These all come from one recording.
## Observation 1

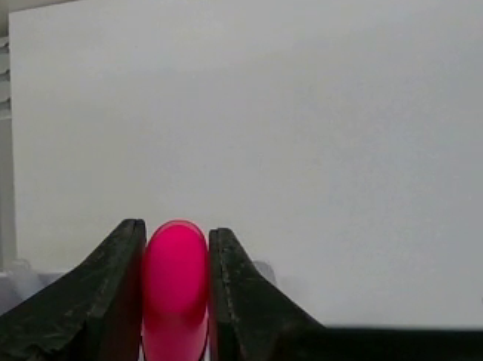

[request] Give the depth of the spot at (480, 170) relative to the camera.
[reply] It's 17.0 inches away.
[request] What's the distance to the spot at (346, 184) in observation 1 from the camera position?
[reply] Roughly 16.8 inches from the viewpoint.
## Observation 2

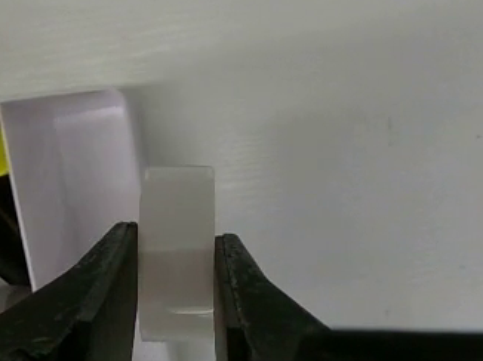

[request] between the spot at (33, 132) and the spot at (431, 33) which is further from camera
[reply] The spot at (431, 33) is further away.
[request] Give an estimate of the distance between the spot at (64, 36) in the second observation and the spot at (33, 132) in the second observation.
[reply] I get 3.0 inches.
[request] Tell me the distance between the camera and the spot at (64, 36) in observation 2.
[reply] The depth is 12.3 inches.
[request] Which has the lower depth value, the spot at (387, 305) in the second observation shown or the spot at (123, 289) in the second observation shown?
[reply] That would be the spot at (123, 289) in the second observation shown.
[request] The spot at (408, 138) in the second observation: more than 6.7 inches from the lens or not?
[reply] Yes
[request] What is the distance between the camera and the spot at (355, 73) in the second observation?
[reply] Close to 12.9 inches.
